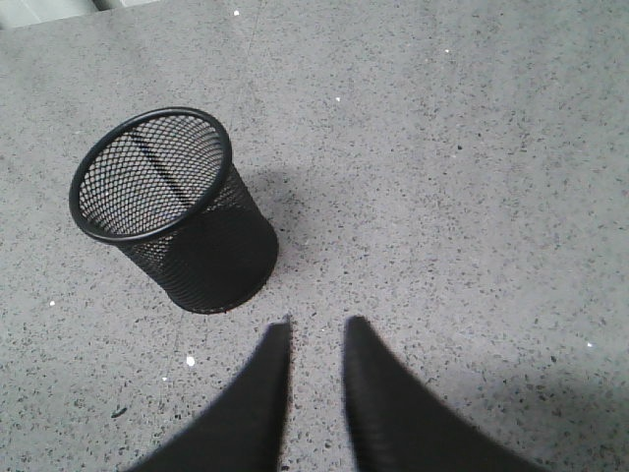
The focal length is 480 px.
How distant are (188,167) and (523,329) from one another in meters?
0.217

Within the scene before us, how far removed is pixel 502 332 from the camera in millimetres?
256

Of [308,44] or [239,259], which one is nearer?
[239,259]

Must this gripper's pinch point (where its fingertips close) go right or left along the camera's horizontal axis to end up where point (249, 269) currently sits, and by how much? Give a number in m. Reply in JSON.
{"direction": "left", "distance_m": 0.043}

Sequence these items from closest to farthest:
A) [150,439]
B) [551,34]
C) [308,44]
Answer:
[150,439] < [551,34] < [308,44]

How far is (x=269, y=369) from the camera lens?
0.291ft

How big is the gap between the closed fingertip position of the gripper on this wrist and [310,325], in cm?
16.9

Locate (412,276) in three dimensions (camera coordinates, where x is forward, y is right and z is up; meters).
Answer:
(0.286, 0.056, -0.030)

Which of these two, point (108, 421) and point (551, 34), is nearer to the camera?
point (108, 421)

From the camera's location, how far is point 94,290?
33.5 centimetres

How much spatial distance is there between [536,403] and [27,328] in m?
0.318

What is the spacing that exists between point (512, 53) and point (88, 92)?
1.268 feet

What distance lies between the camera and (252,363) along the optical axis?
91mm

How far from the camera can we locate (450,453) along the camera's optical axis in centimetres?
6.2

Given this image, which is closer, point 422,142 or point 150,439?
point 150,439

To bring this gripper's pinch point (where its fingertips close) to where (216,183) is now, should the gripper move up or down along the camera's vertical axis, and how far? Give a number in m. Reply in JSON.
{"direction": "up", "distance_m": 0.052}

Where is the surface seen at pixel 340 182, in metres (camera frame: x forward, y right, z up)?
(0.339, 0.016, 0.031)

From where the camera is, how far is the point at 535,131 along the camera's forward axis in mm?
324

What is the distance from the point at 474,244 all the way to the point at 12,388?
301mm

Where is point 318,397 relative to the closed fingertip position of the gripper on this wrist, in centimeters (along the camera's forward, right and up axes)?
(14.2, 0.0, -6.1)

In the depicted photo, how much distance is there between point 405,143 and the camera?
346 mm

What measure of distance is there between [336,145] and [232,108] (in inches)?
4.26

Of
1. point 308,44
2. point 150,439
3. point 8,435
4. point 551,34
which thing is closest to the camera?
point 150,439

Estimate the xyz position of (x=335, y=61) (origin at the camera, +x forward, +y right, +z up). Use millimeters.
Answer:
(415, 15, 141)

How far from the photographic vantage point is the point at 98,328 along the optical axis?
1.039 feet

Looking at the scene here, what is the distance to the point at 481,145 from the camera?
0.329 m

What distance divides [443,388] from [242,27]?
0.388 meters
